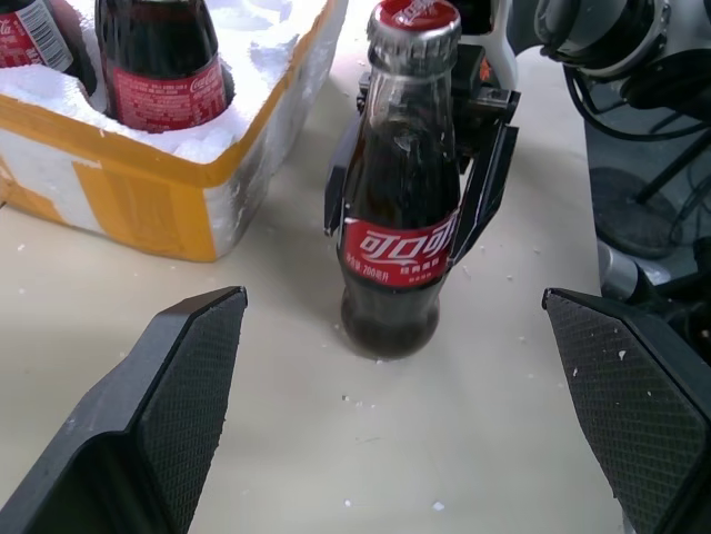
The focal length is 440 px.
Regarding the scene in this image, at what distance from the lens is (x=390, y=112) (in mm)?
146

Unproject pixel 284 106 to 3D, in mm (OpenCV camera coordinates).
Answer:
(-40, -93, 250)

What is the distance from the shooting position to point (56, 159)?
195 millimetres

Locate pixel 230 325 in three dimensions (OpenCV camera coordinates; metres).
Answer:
(-0.026, 0.012, 0.092)

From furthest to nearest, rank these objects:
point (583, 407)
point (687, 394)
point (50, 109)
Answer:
point (50, 109) → point (583, 407) → point (687, 394)

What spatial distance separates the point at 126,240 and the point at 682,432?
256 mm

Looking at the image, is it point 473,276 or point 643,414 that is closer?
point 643,414

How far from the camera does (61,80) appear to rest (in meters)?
0.183

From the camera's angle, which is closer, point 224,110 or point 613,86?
point 224,110

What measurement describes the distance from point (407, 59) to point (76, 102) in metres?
0.137

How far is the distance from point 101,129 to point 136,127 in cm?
2.2

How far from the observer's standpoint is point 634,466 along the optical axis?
0.070 meters

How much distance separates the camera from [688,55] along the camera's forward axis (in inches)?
11.22

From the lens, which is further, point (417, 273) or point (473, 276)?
point (473, 276)

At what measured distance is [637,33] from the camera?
0.915ft

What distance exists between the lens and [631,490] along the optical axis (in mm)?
71

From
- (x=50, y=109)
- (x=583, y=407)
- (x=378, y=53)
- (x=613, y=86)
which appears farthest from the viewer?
(x=613, y=86)

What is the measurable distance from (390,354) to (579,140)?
298 mm

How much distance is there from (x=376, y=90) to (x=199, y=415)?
4.50 inches

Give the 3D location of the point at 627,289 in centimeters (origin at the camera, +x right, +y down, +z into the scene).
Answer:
(29.6, 2.2, 47.2)

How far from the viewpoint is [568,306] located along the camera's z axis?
0.310 ft

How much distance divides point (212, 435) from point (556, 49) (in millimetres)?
305

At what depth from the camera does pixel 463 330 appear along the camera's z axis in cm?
26.9
